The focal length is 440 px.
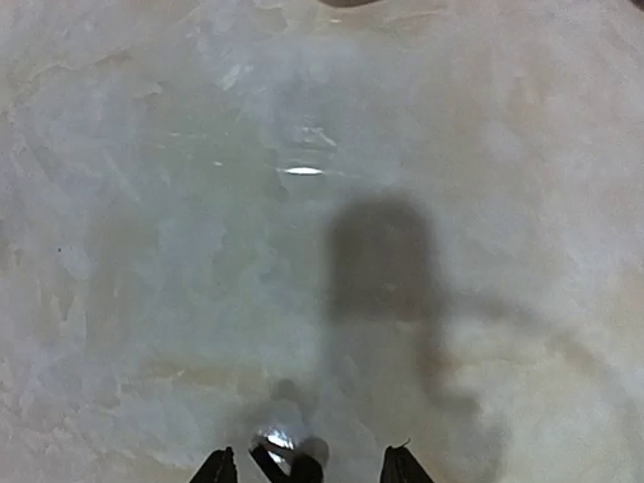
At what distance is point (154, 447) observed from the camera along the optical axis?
0.537 feet

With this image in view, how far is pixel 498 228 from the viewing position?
15.2cm

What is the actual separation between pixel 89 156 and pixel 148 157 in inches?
1.09

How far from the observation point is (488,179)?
151 mm

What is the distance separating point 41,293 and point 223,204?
9.4cm

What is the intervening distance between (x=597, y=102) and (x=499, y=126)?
4.8 cm

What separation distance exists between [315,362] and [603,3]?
0.197 m

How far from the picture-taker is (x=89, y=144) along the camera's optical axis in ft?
0.513

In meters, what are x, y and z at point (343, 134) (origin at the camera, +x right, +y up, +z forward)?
(0.008, 0.038, 0.152)

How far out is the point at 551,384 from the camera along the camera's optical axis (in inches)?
6.09

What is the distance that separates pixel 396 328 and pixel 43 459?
0.604 ft

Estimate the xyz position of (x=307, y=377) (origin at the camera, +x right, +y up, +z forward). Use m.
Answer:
(-0.005, -0.051, 0.159)

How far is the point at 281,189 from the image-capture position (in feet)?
0.507

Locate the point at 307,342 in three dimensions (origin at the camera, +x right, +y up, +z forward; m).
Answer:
(-0.005, -0.037, 0.158)

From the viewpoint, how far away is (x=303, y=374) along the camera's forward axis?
0.158 meters

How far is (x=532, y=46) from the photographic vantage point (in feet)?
0.481

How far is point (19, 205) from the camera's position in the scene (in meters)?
0.160

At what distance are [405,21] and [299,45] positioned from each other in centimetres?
4.1
